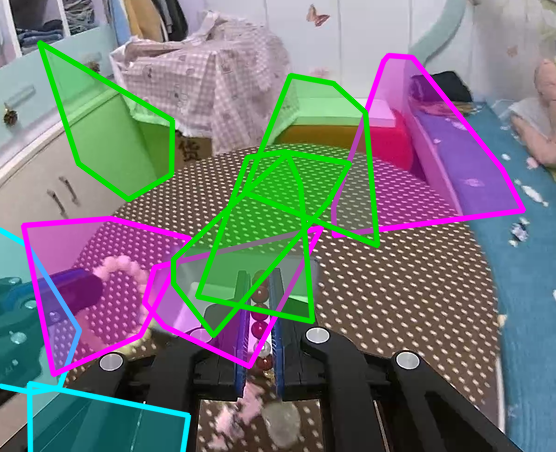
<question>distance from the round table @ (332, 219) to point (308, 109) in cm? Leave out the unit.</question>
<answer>125.1</answer>
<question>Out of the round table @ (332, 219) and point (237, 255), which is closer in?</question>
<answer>point (237, 255)</answer>
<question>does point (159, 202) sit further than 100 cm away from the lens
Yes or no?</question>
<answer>no</answer>
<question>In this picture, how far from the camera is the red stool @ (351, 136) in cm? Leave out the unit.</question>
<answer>135.9</answer>
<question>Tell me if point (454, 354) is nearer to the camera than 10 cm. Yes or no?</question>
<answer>no</answer>
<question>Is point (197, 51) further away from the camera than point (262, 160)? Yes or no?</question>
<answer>yes</answer>
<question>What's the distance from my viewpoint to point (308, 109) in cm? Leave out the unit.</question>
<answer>146.2</answer>
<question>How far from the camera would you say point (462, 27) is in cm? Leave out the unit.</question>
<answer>106.7</answer>
